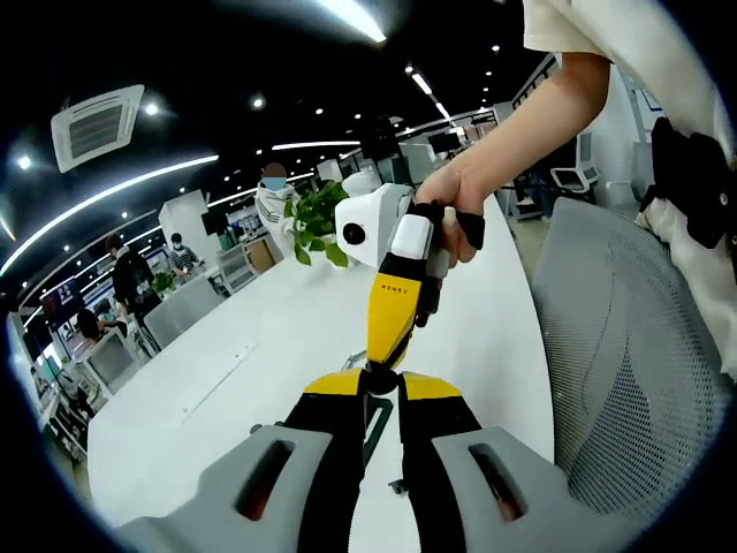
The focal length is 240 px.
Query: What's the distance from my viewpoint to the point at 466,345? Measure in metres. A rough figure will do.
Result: The point at 466,345 sits about 0.32 m away.
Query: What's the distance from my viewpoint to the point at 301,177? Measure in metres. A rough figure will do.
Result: The point at 301,177 sits about 5.28 m away.
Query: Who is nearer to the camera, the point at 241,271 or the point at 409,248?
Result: The point at 409,248 is in front.
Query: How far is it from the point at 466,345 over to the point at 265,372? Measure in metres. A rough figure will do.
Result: 0.37 m or so.
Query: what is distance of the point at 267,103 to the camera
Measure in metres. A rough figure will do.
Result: It's about 3.15 m away.
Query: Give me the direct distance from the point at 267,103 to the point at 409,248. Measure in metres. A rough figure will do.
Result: It's about 4.51 m.
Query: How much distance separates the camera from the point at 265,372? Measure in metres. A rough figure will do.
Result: The camera is 0.41 m from the point at 265,372.
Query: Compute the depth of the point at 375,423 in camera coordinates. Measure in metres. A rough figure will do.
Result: The depth is 0.24 m.
